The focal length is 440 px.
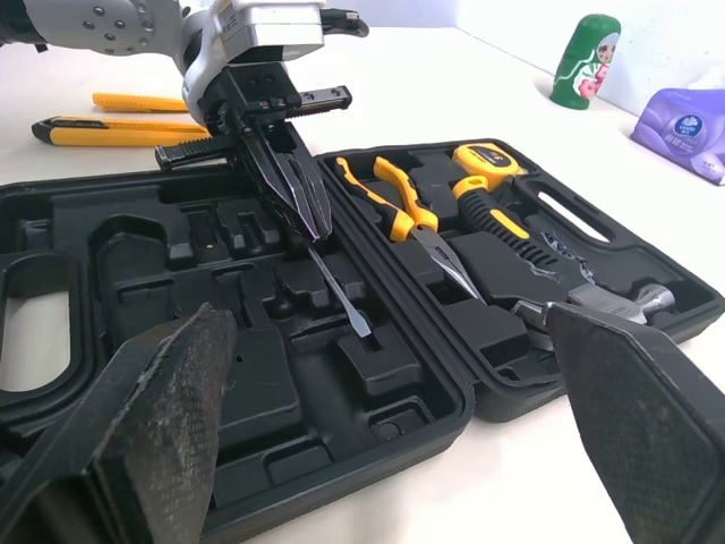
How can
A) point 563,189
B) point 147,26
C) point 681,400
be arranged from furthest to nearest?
point 563,189
point 147,26
point 681,400

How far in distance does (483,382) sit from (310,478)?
85 mm

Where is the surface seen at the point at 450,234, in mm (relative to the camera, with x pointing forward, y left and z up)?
(307, -60, 26)

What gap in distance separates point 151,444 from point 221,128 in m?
0.238

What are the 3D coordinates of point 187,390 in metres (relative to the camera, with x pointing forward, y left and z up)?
(0.071, 0.028, -0.019)

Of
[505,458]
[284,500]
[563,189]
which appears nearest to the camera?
[284,500]

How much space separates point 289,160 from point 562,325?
0.194 m

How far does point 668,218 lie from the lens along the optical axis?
392 mm

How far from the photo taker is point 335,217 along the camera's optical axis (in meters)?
0.275

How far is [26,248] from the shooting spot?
24.4 centimetres

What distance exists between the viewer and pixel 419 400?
0.201 meters

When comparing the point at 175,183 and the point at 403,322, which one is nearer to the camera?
the point at 403,322

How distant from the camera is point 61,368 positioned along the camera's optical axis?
0.645 ft

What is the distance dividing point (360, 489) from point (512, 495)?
2.50 inches

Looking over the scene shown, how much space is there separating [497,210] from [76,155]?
12.60 inches

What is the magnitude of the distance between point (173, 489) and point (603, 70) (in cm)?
67.9

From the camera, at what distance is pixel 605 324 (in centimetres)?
7.7

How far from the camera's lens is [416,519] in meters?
0.171

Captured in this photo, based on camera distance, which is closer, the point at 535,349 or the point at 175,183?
the point at 535,349

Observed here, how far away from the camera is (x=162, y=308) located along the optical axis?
0.738ft

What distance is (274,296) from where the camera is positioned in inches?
8.95

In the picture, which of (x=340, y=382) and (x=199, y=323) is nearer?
(x=199, y=323)

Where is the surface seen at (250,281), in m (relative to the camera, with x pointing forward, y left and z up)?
(0.232, 0.058, -0.005)
